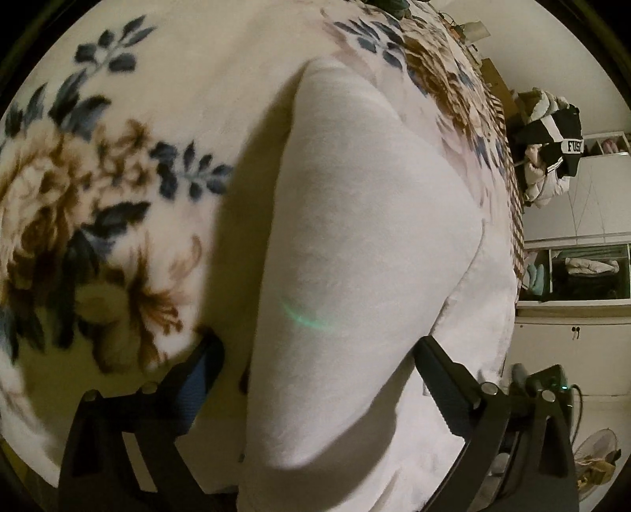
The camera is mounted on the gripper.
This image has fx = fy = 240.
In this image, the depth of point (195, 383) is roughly 7 cm.
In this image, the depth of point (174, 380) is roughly 7 cm.
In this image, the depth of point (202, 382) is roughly 8 cm.
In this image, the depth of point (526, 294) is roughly 189 cm.
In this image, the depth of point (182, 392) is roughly 6 cm.
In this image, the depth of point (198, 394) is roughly 7 cm.
